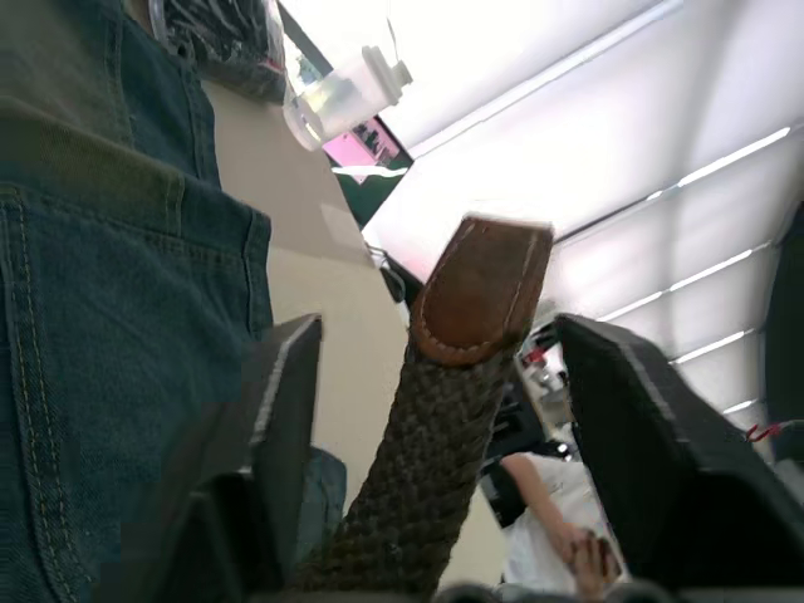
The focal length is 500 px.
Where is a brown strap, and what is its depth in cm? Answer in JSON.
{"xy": [475, 304], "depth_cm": 9.0}
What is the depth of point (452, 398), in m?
0.081
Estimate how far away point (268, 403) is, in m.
0.069
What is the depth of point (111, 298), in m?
0.210
